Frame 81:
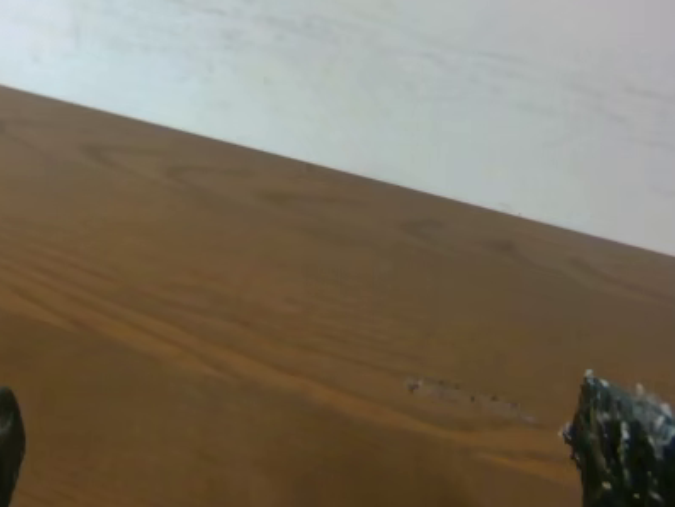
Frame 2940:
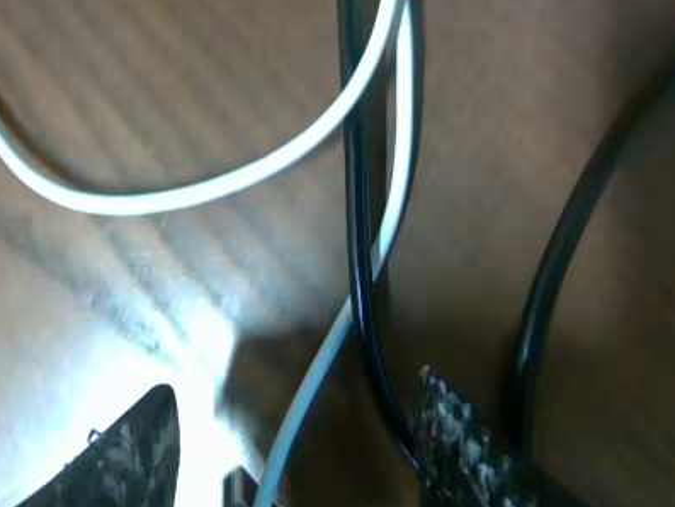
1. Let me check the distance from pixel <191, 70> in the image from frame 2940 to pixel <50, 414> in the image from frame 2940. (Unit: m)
0.079
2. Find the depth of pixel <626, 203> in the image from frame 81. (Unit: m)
0.556
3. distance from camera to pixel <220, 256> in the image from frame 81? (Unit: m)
0.425
